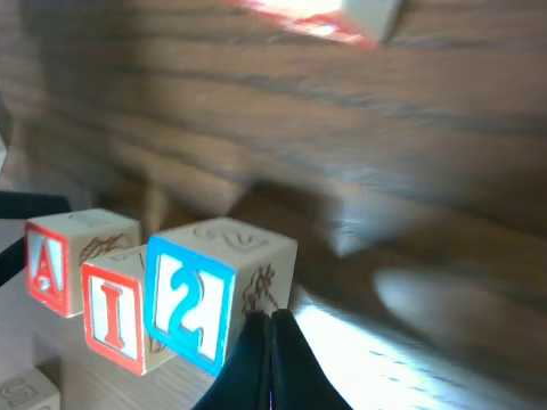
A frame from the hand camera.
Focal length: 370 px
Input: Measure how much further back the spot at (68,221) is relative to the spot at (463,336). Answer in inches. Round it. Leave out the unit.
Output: 2
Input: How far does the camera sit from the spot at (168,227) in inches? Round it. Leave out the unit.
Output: 5
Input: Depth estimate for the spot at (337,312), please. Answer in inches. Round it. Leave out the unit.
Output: 4
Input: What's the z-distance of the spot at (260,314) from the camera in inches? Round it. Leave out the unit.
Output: 4
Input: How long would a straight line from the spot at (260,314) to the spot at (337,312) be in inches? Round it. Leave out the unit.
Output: 1
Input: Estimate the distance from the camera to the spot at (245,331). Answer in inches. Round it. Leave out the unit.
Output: 3
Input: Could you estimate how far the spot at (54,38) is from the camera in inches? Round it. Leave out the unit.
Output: 6
